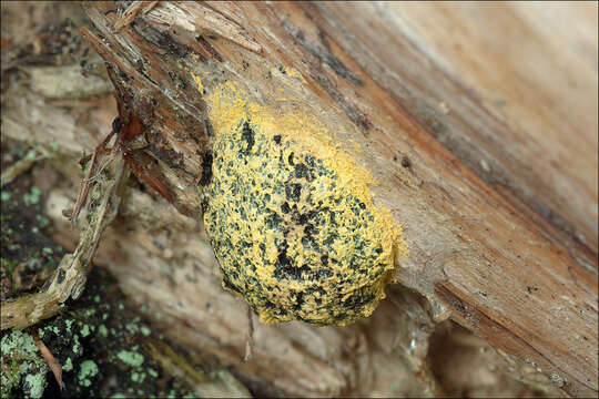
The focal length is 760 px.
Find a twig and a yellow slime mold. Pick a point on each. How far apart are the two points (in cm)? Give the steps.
Twig: pixel (49, 359), depth ≈ 16.4 cm
Yellow slime mold: pixel (293, 216), depth ≈ 14.5 cm
Gap in the image plane ≈ 6.1 cm
Depth gap = 16.4 - 14.5 = 1.9 cm
Total distance = √(gap in the image plane² + depth gap²) = √(6.1² + 1.9²) = 6.4 cm
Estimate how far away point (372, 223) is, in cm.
14.8
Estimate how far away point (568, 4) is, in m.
0.194
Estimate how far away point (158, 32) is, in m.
0.151
